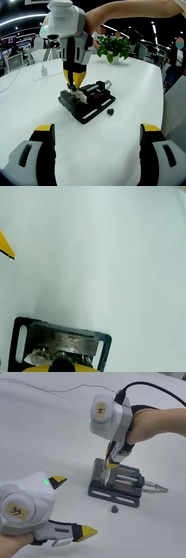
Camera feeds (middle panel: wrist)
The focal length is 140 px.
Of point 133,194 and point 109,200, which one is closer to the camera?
point 109,200

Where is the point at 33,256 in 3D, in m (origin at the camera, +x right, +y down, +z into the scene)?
(-0.083, -0.035, 0.185)

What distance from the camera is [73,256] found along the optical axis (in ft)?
0.647

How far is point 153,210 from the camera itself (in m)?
0.267

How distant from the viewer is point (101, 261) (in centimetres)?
20.5

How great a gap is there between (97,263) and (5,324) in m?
0.158

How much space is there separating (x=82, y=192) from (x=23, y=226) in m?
0.132

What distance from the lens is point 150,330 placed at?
19.9 cm

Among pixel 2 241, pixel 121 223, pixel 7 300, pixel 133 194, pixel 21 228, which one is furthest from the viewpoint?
pixel 133 194

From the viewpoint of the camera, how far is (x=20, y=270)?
0.176 m

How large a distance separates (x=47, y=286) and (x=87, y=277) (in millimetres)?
56

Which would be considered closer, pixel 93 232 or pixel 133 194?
pixel 93 232

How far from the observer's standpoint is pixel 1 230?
18.4 cm

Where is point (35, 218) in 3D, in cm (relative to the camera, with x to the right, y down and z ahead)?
(-8.8, -10.3, 20.1)

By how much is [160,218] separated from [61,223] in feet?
0.717

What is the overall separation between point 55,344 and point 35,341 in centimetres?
2.1

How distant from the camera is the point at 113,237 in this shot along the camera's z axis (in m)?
0.220

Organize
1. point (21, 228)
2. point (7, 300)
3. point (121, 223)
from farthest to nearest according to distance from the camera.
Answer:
point (121, 223), point (21, 228), point (7, 300)

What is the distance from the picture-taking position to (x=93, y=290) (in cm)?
19.2

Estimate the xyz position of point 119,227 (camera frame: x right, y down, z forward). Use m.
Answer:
(0.049, -0.089, 0.229)

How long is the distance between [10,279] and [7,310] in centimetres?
4.6

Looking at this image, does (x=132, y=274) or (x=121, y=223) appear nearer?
(x=132, y=274)

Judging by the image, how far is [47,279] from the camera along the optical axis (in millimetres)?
182
